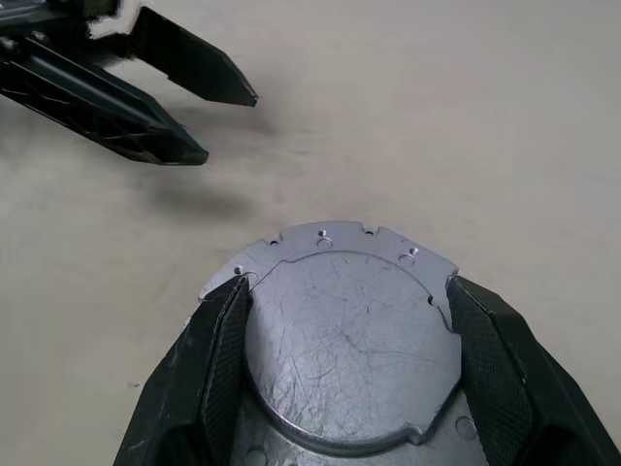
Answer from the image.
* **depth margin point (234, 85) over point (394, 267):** 3.6 inches
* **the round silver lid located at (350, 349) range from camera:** 3.6 inches
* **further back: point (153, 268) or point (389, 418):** point (153, 268)
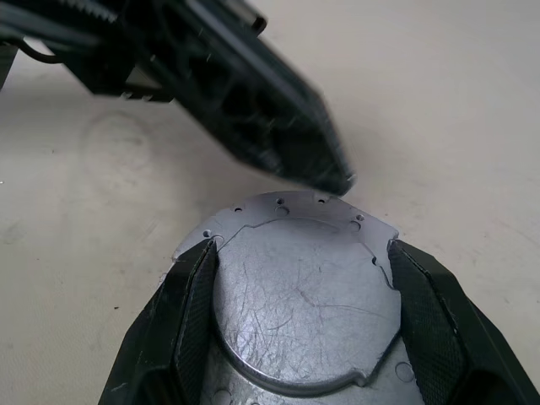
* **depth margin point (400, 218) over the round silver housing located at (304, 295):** 2.4 inches
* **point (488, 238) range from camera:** 5.8 inches
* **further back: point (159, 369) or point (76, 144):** point (76, 144)
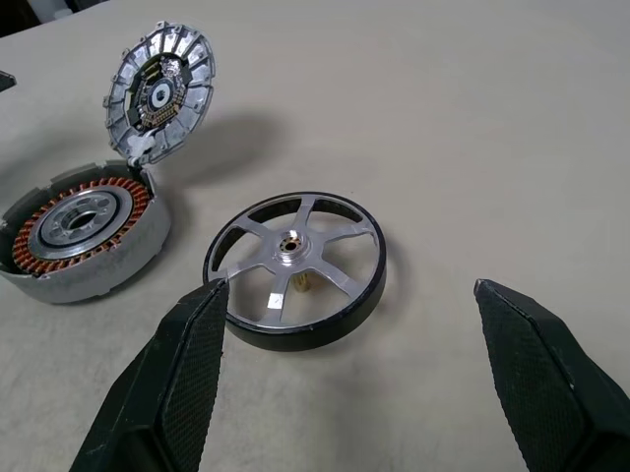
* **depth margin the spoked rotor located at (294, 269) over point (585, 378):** 3.7 inches
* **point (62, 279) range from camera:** 7.1 inches
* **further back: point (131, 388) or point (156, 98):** point (156, 98)
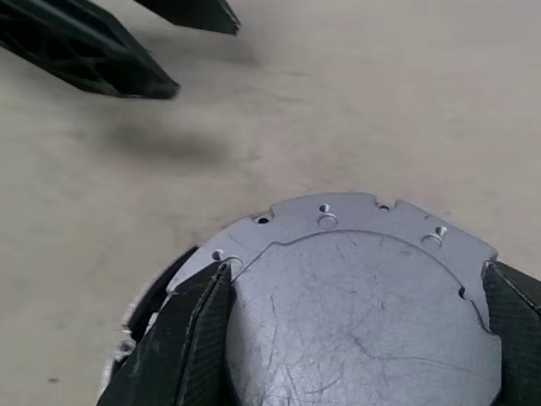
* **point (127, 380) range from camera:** 2.8 inches
